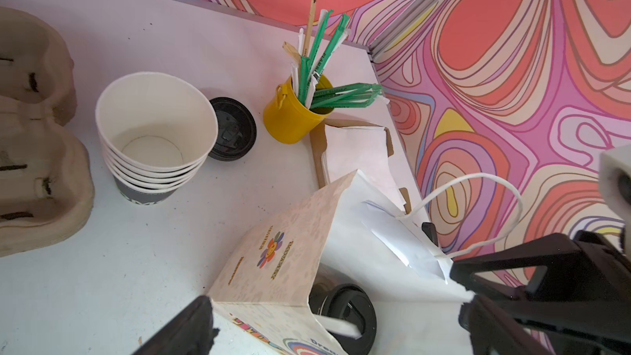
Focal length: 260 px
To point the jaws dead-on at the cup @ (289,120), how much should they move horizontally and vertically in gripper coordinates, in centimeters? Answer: Move the gripper 8.7 cm to the left and 5.8 cm down.
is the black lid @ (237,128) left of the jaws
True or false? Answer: True.
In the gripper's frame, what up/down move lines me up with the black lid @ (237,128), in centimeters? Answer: It's 6.1 cm down in the gripper's frame.
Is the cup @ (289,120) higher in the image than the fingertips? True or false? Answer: True.
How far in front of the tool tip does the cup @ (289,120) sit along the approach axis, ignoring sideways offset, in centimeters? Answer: 38.5 cm ahead.
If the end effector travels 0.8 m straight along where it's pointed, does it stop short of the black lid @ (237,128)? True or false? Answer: False.
